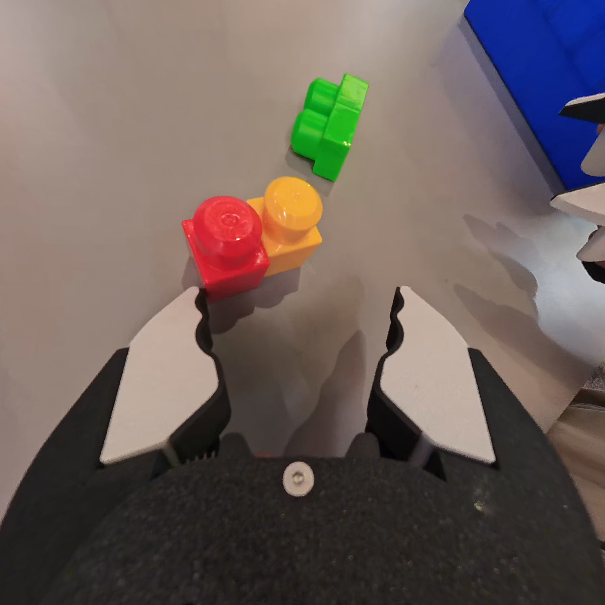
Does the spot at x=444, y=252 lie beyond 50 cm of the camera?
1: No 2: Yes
1
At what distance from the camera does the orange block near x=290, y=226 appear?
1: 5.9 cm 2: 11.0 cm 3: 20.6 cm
2
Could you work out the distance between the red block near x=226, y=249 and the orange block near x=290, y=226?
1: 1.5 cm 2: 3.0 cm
2
